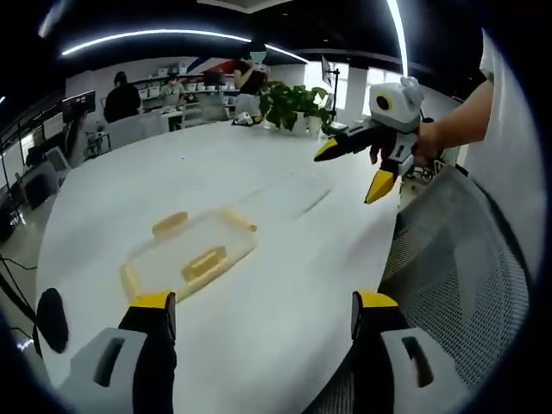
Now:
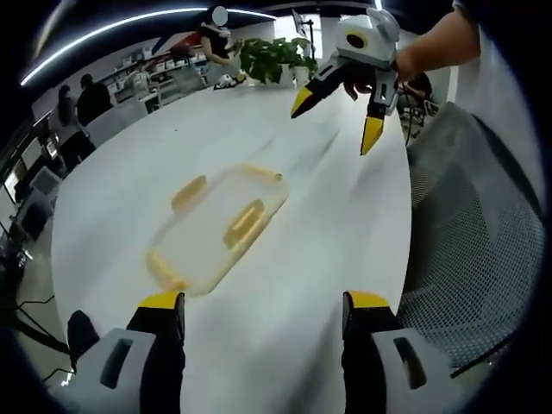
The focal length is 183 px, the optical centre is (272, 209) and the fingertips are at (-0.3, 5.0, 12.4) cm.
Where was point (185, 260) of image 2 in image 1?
[150, 280]
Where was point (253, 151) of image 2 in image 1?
[241, 196]
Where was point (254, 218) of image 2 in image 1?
[214, 262]
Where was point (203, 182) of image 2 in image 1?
[185, 217]
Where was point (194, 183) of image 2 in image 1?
[175, 216]
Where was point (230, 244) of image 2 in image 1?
[187, 278]
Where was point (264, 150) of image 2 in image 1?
[251, 198]
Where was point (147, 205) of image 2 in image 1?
[135, 222]
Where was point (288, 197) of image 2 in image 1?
[255, 247]
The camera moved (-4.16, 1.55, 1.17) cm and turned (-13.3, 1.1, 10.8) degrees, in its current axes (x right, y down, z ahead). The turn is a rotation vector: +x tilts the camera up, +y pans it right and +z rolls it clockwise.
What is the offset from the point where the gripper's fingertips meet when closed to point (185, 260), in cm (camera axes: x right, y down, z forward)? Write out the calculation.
In image 1: (150, 280)
Lens distortion: too large to triangulate
Depth by eye ≈ 18.0 cm
Right of the camera ≈ -9.6 cm
Down from the camera ≈ 5.6 cm
Offset = (right, down, depth) - fingertips = (-9.6, 5.6, 18.0) - (-0.3, 5.0, 12.4) = (-9.3, 0.6, 5.6) cm
If I closed now, would that point be between the fingertips? no
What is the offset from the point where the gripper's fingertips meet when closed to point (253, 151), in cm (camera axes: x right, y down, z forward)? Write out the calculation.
In image 1: (241, 196)
Lens distortion: small
Without the rotation = (241, 196) rotated by (13.3, -1.1, -10.8) degrees = (230, 159)
Disparity in x = 230 - 253 = -23 px
Pixels from centre = 230 - 272 = -42 px
Depth = (focal length * move right - pixels from centre * move ahead) / disparity = (183 * (-4.16) - (-42) * 1.17) / (-23) = (-761.28 - (-49.14)) / (-23) = -712.14 / (-23) = 31.0 cm
Right of the camera ≈ -3.4 cm
Down from the camera ≈ -10.1 cm
Offset = (right, down, depth) - fingertips = (-3.4, -10.1, 31.0) - (-0.3, 5.0, 12.4) = (-3.1, -15.1, 18.6) cm
If I closed now, would that point be between the fingertips? no
